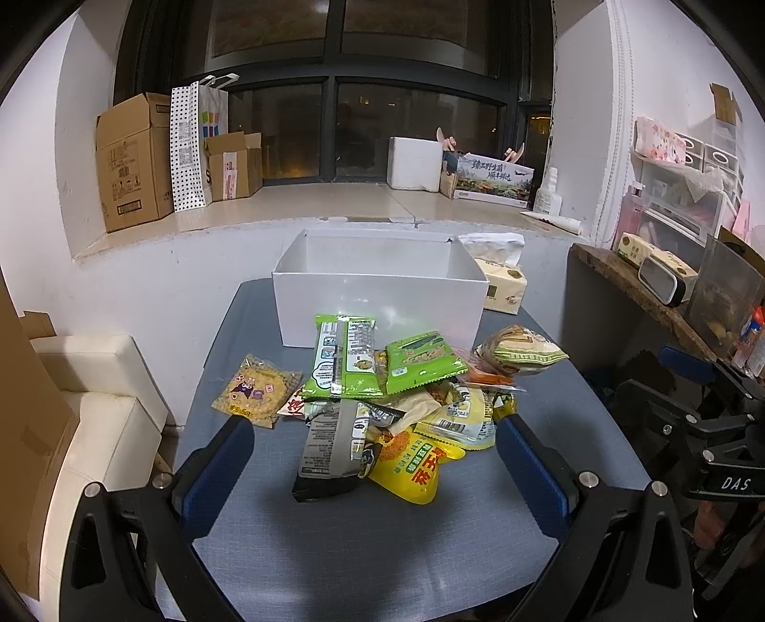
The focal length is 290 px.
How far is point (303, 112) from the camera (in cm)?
81.9
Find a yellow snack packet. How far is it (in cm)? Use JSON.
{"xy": [405, 469], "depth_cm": 25.7}
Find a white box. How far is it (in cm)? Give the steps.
Location: (418, 282)
Opposite edges: (274, 287), (487, 288)
Apparent span = √((487 - 274)² + (288 - 287)²) = 213 px
Actual span ≈ 28.0 cm
Depth = focal length · actual span / apparent span = 290 · 28.0 / 213 = 38.1 cm
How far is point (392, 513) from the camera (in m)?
0.236
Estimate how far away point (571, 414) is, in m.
0.332
